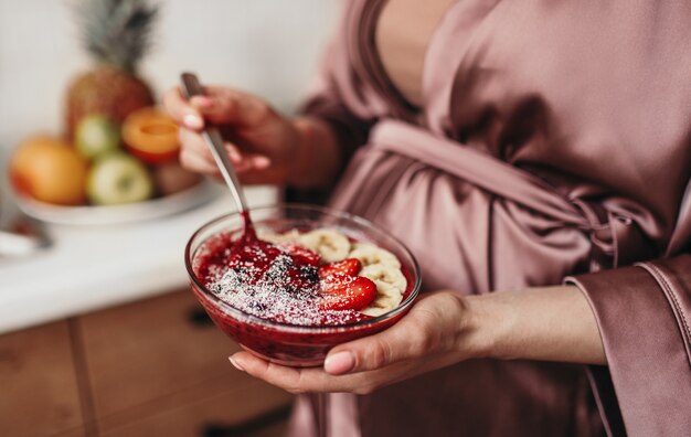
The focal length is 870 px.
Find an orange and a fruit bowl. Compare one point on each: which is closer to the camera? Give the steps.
Orange: pixel (49, 171), depth: about 94.1 cm
Fruit bowl: pixel (282, 332), depth: about 60.1 cm
Comparison: 60.1 < 94.1
Closer to the camera: fruit bowl
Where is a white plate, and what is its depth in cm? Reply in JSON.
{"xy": [120, 210], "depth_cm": 94.9}
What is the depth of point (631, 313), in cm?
66.9
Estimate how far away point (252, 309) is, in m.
0.614
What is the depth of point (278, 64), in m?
1.208
